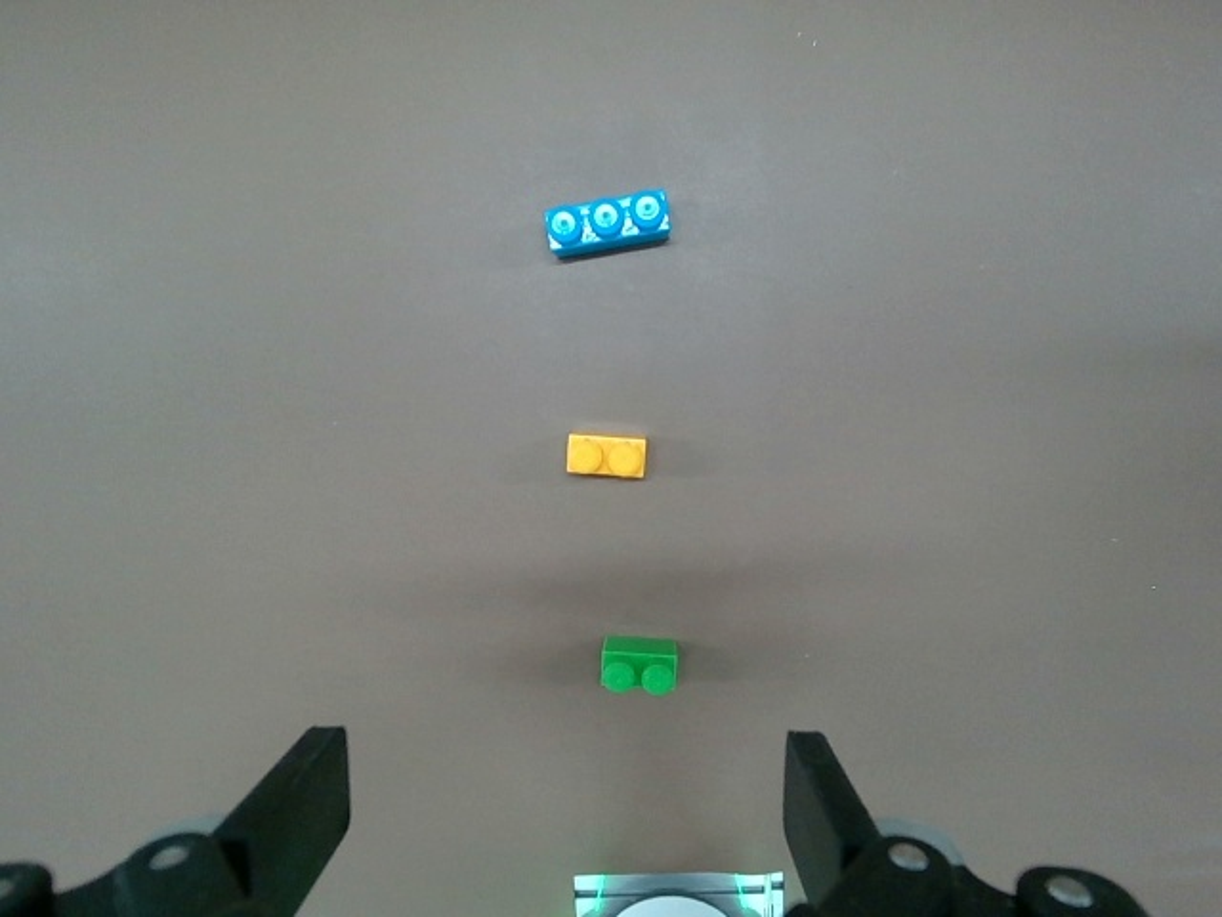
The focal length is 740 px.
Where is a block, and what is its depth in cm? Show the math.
Position in the image: (631, 220)
Endpoints: (547, 233), (668, 213)
Apparent size = √((668 - 547)² + (233 - 213)²) = 123 px
Physical size ≈ 9.3 cm
Distance = focal length · physical size / apparent size = 740 · 9.3 / 123 = 56.0 cm
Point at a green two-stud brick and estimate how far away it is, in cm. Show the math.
Position in the image: (634, 660)
Endpoints: (602, 665), (676, 665)
Apparent size = 676 - 602 = 74 px
Physical size ≈ 6.3 cm
Distance = focal length · physical size / apparent size = 740 · 6.3 / 74 = 63.0 cm
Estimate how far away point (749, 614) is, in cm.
64.7
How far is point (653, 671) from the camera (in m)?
0.612
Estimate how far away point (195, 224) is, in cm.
61.4
